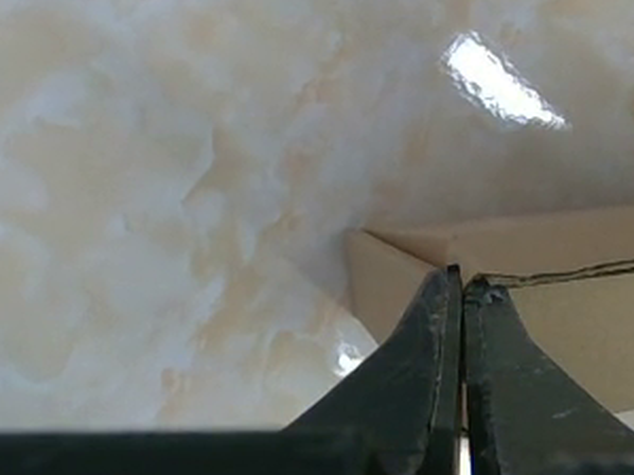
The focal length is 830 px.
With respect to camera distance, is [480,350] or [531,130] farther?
[531,130]

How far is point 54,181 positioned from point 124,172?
0.069 ft

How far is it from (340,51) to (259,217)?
0.207ft

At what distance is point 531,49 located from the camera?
0.293m

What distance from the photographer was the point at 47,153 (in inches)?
10.98

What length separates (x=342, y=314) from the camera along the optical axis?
0.937 ft

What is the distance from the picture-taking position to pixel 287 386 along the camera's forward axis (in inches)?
11.18

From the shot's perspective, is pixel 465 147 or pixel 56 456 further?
pixel 465 147

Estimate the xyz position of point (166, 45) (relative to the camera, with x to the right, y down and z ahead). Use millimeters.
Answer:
(-49, -64, 282)

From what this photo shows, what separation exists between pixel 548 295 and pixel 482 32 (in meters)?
0.164

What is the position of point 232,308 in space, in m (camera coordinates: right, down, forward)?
(-0.027, 0.023, 0.283)

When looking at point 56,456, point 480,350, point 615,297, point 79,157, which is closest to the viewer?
point 56,456

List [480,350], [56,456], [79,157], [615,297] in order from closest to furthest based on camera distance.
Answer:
[56,456]
[480,350]
[615,297]
[79,157]

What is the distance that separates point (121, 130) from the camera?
0.921 feet

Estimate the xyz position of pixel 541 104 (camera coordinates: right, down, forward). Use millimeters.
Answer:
(82, -48, 293)

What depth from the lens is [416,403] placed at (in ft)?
0.288

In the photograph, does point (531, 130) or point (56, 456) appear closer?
point (56, 456)

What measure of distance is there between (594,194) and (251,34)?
0.135 m

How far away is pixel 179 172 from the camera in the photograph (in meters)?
0.282

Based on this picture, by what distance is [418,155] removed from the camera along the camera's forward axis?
289mm

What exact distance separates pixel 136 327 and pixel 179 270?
2.2 cm

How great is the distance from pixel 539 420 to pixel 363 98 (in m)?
0.217

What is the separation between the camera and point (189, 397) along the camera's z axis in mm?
281
